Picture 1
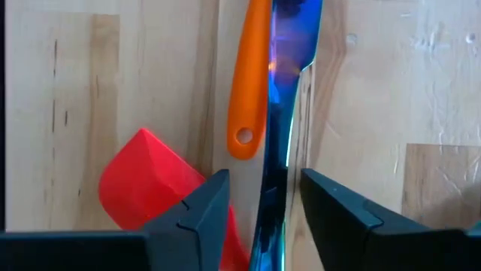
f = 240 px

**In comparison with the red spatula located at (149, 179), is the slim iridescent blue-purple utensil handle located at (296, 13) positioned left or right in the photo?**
Right

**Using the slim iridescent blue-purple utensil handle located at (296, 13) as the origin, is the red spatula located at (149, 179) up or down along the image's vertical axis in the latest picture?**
Down

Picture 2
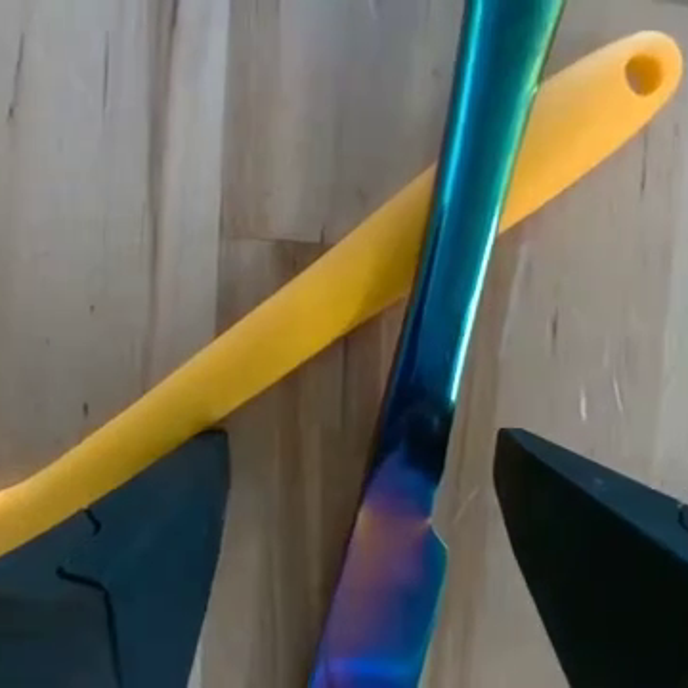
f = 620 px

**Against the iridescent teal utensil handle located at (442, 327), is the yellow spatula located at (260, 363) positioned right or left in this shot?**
Left

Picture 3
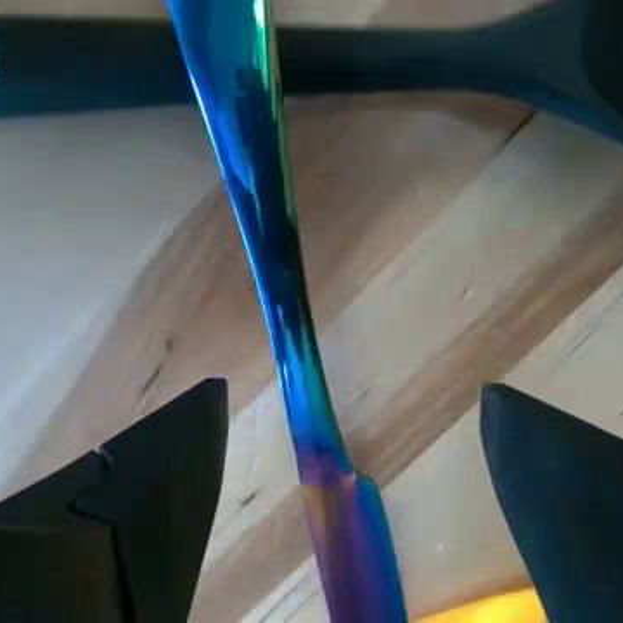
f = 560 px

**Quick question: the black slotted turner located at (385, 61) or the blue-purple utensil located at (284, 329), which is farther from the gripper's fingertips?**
The black slotted turner

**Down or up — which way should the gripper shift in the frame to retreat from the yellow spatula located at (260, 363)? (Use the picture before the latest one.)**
Down

